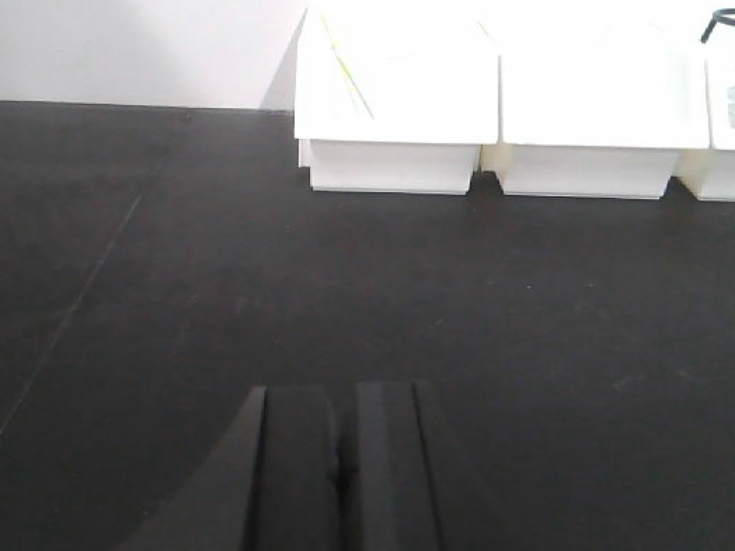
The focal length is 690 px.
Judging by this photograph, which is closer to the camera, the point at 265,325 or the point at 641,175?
the point at 265,325

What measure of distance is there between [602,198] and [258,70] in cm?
37.8

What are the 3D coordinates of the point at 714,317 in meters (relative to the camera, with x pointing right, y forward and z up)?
(0.215, 0.444, -0.026)

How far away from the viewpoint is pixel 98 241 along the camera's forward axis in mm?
480

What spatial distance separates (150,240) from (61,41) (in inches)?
14.09

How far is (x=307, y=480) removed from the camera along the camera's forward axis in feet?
0.290

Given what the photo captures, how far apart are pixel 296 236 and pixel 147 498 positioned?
243 millimetres

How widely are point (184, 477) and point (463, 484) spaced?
0.806ft

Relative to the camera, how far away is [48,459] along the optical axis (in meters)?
0.311

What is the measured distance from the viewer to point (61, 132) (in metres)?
0.659

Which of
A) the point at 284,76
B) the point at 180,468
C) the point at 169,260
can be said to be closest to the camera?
the point at 180,468

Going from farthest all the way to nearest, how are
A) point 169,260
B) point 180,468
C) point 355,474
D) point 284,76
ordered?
point 284,76, point 169,260, point 180,468, point 355,474

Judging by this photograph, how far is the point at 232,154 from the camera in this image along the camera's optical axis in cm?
62.8

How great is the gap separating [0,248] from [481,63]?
379 millimetres

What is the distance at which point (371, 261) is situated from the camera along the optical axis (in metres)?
0.476

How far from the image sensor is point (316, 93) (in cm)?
53.4

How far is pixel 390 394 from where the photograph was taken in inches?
4.16

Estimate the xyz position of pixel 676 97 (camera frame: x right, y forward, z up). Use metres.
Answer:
(0.241, 0.552, 0.139)

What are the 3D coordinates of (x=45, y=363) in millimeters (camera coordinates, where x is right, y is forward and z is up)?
(-172, 365, -47)

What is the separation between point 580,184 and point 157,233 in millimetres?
337

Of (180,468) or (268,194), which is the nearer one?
(180,468)

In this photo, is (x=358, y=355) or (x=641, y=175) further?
(x=641, y=175)

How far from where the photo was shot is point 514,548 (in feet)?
0.249
